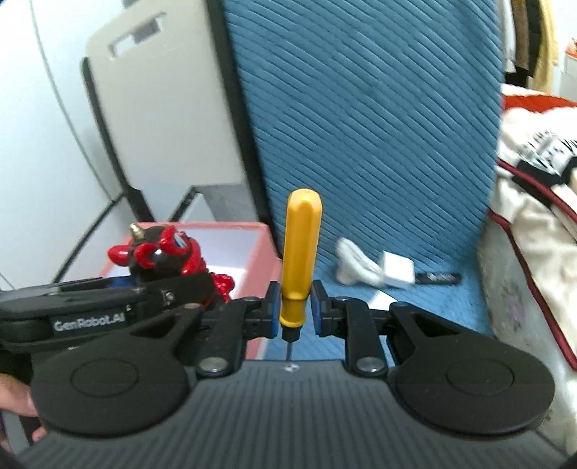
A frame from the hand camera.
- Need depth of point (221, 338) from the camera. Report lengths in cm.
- 6.7 cm.
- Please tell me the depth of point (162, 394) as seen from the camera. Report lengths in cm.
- 4.2 cm.
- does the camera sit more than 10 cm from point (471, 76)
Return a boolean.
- True
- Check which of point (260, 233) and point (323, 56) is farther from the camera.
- Point (260, 233).
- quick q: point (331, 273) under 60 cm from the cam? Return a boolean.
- True
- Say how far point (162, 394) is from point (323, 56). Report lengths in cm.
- 34.3 cm.
